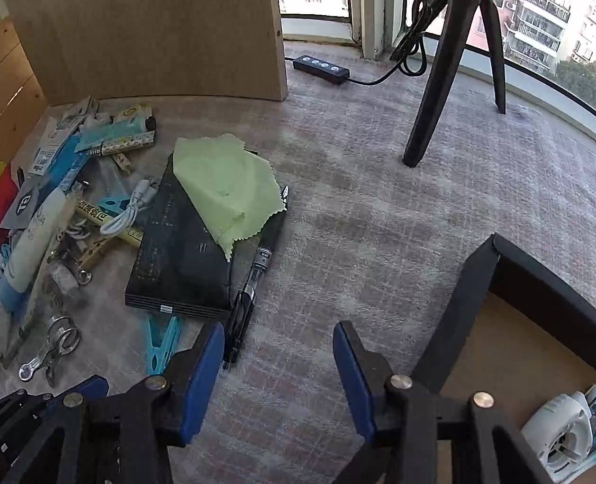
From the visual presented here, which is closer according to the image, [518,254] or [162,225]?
[518,254]

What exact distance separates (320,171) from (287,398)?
0.174 meters

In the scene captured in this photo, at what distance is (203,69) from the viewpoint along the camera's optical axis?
0.878 ft

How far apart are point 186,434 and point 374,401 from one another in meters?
0.050

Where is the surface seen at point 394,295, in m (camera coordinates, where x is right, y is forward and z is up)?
(0.066, 0.189, -0.036)

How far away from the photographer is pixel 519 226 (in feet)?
0.639

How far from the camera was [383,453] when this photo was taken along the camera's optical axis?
112mm

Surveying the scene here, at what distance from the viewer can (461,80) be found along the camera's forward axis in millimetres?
269

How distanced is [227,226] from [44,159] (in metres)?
0.312

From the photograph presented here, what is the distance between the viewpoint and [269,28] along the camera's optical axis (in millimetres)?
209

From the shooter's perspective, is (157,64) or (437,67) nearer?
(437,67)

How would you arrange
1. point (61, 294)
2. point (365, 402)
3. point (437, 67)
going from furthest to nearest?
point (61, 294)
point (437, 67)
point (365, 402)

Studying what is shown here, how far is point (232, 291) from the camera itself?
20.2 centimetres

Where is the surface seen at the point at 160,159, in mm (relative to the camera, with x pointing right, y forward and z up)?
(-140, 267, 86)

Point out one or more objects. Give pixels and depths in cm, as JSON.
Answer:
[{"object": "tripod", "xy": [451, 54], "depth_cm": 15.7}, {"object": "black-walled tray", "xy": [451, 328], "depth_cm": 14.1}, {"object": "wooden board", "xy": [144, 16], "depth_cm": 21.6}, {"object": "pen", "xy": [251, 295], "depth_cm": 19.3}]

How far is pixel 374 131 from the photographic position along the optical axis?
246 mm

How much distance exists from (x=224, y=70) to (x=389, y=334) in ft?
0.948

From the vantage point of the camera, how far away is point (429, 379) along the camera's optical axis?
12.5 centimetres
